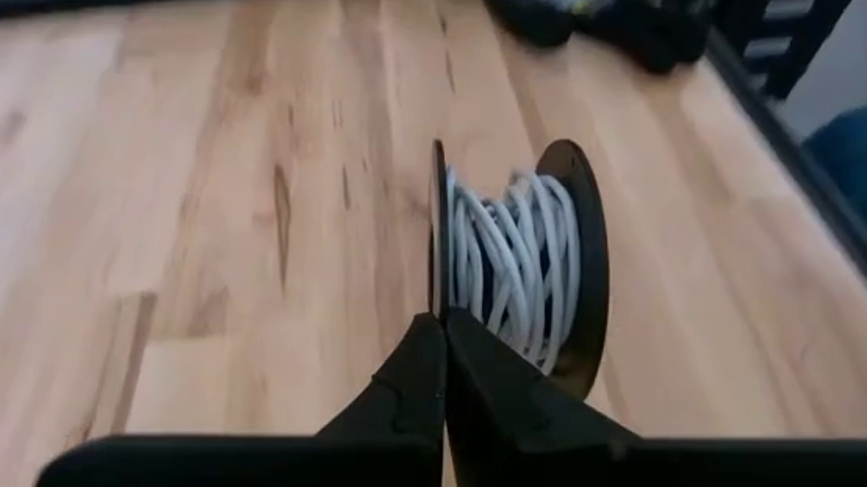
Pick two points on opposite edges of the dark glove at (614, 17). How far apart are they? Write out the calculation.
True size ≈ 15.6 cm
Endpoints: (496, 17), (706, 17)
Apparent size = 706 - 496 = 210 px
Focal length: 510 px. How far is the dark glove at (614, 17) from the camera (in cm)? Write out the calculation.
Distance = focal length × true size / apparent size = 510 × 15.6 / 210 = 37.9 cm
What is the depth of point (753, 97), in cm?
33.1
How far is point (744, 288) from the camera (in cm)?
25.1
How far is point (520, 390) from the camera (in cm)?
6.8
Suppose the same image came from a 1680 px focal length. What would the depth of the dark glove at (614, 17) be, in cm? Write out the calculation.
Distance = focal length × true size / apparent size = 1680 × 15.6 / 210 = 124.8 cm
